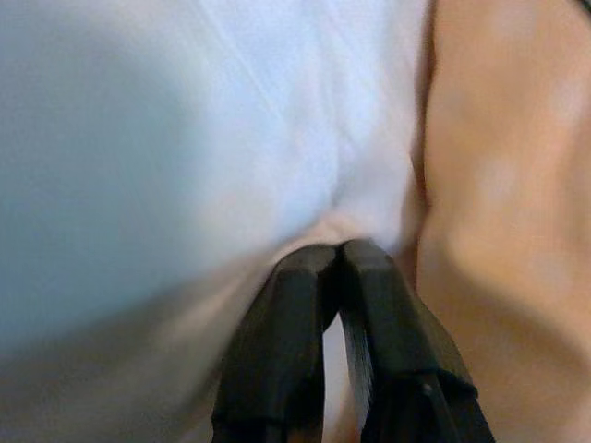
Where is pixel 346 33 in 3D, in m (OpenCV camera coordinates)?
(0.011, -0.045, 0.087)

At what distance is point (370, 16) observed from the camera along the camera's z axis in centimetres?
8.5

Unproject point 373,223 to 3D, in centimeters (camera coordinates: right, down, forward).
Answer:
(2.0, 0.0, 9.8)

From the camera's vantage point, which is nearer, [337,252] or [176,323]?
[176,323]

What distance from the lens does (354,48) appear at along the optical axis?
0.091 meters

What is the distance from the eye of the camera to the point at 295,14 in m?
0.075

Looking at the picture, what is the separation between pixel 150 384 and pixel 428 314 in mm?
53

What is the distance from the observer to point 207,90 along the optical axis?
6.3 cm

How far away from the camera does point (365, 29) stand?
0.087 meters

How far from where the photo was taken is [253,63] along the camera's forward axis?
2.83 inches

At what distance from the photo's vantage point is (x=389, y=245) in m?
0.099

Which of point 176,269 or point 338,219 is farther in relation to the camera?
point 338,219

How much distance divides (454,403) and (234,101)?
6.4 cm

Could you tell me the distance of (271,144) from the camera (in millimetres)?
76

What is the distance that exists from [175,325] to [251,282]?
0.053ft

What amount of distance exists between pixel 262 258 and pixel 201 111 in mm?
31

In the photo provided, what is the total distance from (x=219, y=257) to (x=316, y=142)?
3.7 centimetres

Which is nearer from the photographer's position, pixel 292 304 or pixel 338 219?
pixel 292 304

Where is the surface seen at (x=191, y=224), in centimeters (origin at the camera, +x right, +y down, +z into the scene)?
(-2.0, 0.0, 6.9)

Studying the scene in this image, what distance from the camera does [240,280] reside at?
2.90 inches
